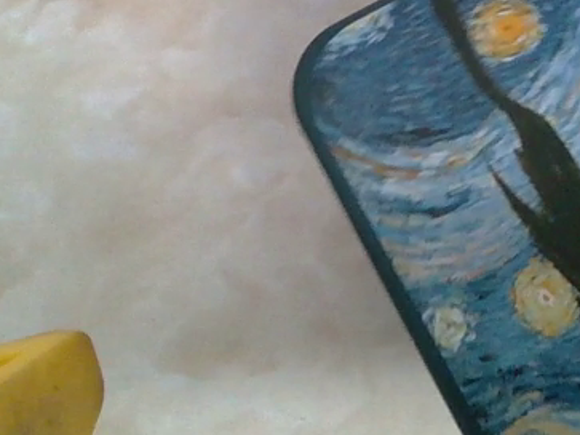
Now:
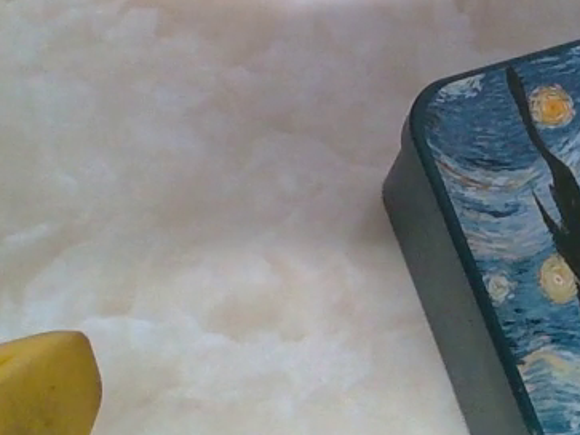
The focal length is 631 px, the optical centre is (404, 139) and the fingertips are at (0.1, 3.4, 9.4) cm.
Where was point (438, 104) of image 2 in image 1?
[328, 64]
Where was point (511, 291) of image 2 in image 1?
[471, 329]
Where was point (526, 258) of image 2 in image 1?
[489, 272]
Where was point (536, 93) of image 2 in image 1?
[478, 12]
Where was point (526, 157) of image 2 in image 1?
[473, 114]
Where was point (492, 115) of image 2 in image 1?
[413, 62]
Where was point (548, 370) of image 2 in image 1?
out of view
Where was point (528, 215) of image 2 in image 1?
[485, 204]
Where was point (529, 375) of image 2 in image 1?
out of view
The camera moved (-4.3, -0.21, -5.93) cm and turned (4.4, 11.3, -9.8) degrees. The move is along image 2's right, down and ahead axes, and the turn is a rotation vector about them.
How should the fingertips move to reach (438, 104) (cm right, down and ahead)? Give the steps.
Match in image 1: (328, 64)
Lens distortion: small
Without the rotation = (328, 64) rotated by (-4.4, -11.3, 9.8) degrees = (209, 87)
Shift in x = 209 - 438 = -229 px
Pixels from centre = 209 - 404 = -195 px
Depth = (focal length * move right - pixels from centre * move ahead) / shift = (631 * (-4.3) - (-195) * (-5.93)) / (-229) = (-2713.3 - 1156.35) / (-229) = -3869.65 / (-229) = 16.9 cm
Right of the camera = (x - centre x) * depth / focal length = (438 - 404) * 16.9 / 631 = 0.9 cm
Down from the camera = (y - centre y) * depth / focal length = (104 - 139) * 16.9 / 631 = -0.9 cm
Offset = (right, down, depth) - fingertips = (0.9, -0.9, 16.9) - (0.1, 3.4, 9.4) = (0.8, -4.3, 7.5) cm
Would the fingertips close on that exact spot? no
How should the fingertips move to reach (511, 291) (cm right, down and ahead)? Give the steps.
Match in image 1: (471, 329)
Lens distortion: small
Without the rotation = (471, 329) rotated by (-4.4, -11.3, 9.8) degrees = (308, 382)
Shift in x = 308 - 511 = -203 px
Pixels from centre = 308 - 404 = -96 px
Depth = (focal length * move right - pixels from centre * move ahead) / shift = (631 * (-4.3) - (-96) * (-5.93)) / (-203) = (-2713.3 - 569.28) / (-203) = -3282.58 / (-203) = 16.2 cm
Right of the camera = (x - centre x) * depth / focal length = (511 - 404) * 16.2 / 631 = 2.7 cm
Down from the camera = (y - centre y) * depth / focal length = (291 - 139) * 16.2 / 631 = 3.9 cm
Offset = (right, down, depth) - fingertips = (2.7, 3.9, 16.2) - (0.1, 3.4, 9.4) = (2.6, 0.5, 6.8) cm
Would the fingertips close on that exact spot? no
